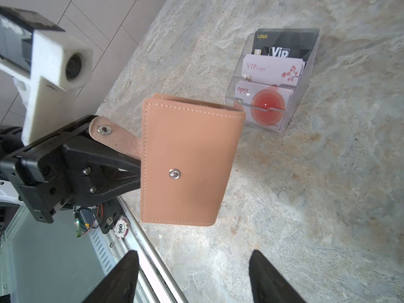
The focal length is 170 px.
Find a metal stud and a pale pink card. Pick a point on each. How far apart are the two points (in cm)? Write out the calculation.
Metal stud: pixel (174, 173), depth ≈ 13.7 cm
Pale pink card: pixel (272, 69), depth ≈ 26.1 cm
Gap in the image plane ≈ 19.7 cm
Depth gap = 26.1 - 13.7 = 12.4 cm
Distance = √(gap in the image plane² + depth gap²) = √(19.7² + 12.4²) = 23.3 cm
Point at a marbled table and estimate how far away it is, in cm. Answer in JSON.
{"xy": [350, 184], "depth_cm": 22.8}
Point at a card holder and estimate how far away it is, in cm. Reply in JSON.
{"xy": [187, 162], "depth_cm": 13.4}
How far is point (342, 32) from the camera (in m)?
0.279
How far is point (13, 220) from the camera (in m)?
0.656
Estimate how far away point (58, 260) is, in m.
0.473
